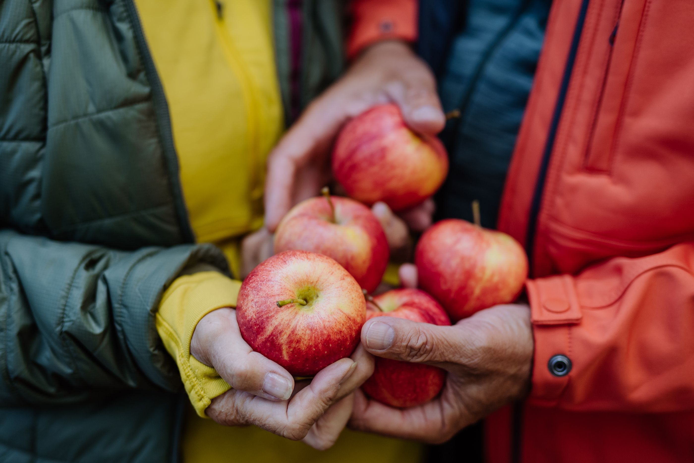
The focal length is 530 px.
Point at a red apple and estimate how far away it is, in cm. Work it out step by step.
Pixel: (301, 312)
Edge pixels: (240, 291), (359, 331)
Apparent span = √((359 − 240)² + (331 − 291)²) = 126 px
True span ≈ 7.1 cm
Depth = focal length × true span / apparent span = 530 × 7.1 / 126 = 29.9 cm
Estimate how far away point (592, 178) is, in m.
0.352
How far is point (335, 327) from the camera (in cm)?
29.2
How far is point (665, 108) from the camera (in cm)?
31.3
